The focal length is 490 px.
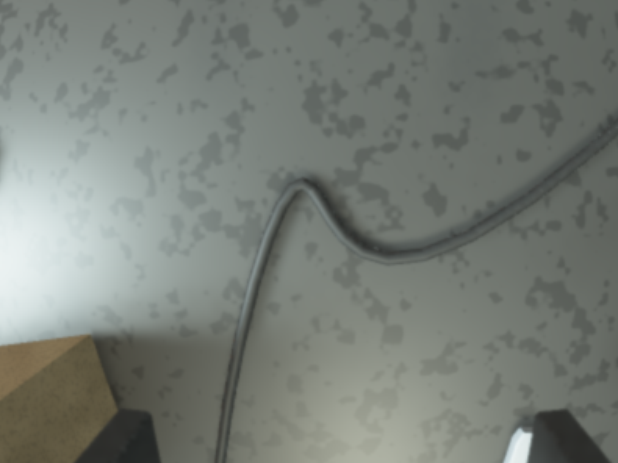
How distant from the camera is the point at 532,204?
7.22 inches

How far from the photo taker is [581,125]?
0.592ft

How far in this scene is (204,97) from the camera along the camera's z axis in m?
0.194

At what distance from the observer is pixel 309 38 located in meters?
0.187

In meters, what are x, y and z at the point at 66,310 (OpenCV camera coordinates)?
(-0.120, 0.038, 0.216)

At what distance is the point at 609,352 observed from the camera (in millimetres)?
194

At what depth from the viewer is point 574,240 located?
18.8 cm

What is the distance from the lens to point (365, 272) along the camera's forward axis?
199mm

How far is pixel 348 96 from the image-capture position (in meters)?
0.189

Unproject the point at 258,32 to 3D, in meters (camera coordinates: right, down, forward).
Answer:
(-0.022, -0.082, 0.188)

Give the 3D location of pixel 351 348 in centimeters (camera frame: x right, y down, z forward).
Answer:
(1.8, 5.0, 20.5)

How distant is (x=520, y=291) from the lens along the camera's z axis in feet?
0.637
